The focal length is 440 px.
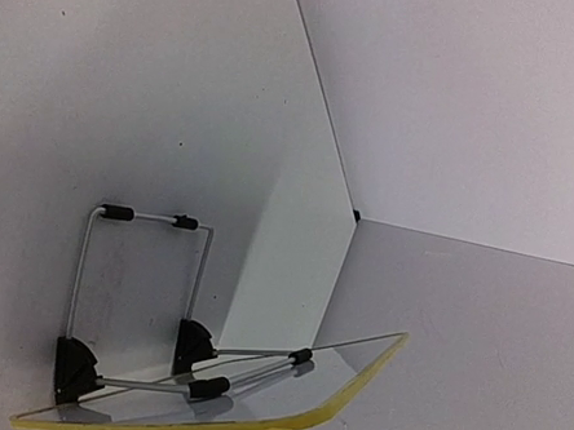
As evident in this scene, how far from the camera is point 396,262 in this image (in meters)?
0.944

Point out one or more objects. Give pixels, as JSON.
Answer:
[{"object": "wire stand", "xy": [135, 284]}]

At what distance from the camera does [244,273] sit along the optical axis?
0.532 meters

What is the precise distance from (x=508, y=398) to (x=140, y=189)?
2.504ft

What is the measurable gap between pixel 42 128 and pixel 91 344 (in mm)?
169

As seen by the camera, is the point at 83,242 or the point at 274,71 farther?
the point at 274,71

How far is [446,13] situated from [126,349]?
1.723ft

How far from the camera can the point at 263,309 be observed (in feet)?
1.957

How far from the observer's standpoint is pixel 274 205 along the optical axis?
0.574 meters

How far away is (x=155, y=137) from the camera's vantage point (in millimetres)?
344

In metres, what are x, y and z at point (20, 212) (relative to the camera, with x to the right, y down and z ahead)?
(-0.165, -0.003, 0.239)

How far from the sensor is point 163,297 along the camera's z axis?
0.391 meters

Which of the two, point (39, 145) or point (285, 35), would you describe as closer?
point (39, 145)

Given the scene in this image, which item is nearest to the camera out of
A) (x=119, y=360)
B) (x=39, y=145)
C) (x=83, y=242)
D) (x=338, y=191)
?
(x=39, y=145)

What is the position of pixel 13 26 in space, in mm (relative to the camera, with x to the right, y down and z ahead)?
(-158, -111, 207)

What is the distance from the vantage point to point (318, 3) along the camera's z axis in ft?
1.824

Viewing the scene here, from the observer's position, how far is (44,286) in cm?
26.4

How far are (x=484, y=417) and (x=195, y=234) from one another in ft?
2.158
